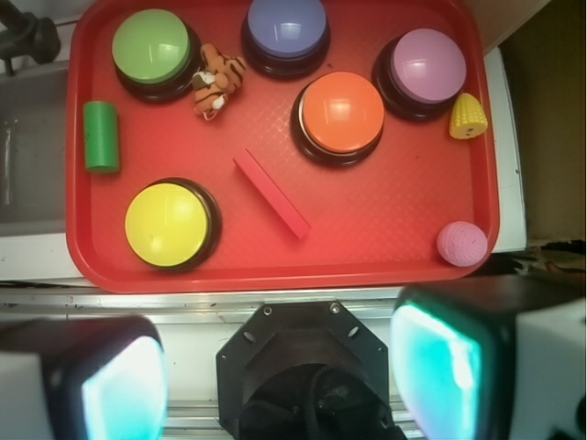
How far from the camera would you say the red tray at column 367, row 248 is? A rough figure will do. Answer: 29 centimeters
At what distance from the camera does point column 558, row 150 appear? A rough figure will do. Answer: 26 centimeters
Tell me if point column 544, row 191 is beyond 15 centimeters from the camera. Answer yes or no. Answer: yes
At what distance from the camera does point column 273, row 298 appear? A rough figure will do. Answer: 28 centimeters
